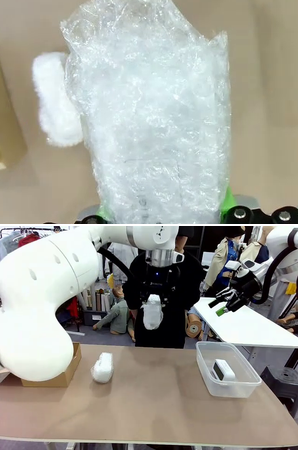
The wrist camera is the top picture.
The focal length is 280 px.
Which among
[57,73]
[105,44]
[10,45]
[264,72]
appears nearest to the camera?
[105,44]

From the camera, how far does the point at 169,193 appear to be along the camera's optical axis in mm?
112

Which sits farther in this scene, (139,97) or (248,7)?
(248,7)

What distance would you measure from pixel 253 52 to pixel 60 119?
0.34 metres

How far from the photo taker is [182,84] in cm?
10.1

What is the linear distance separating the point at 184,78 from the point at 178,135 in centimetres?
2.2

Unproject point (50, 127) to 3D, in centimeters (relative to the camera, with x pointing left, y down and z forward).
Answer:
(16.3, 2.5, 44.5)

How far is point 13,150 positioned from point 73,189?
0.15 m

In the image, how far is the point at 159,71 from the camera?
3.98 inches

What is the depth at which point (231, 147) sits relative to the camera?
0.51 m

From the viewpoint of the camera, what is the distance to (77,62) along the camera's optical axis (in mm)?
107

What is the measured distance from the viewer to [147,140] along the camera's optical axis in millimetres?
108

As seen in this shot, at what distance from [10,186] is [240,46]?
59.2cm

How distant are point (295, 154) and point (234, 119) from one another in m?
0.15

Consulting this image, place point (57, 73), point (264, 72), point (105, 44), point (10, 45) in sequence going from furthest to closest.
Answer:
point (10, 45)
point (264, 72)
point (57, 73)
point (105, 44)

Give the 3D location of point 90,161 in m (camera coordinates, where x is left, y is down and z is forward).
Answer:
(0.119, 0.100, 0.549)

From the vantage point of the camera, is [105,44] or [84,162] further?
[84,162]

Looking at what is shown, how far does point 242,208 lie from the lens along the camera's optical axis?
113mm

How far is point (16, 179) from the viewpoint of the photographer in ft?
1.94

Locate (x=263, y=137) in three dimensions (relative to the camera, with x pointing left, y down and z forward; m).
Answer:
(-0.213, 0.049, 0.488)

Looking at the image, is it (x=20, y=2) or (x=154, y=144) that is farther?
(x=20, y=2)

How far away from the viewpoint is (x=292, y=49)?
43.7cm

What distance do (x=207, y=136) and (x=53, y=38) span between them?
0.46m
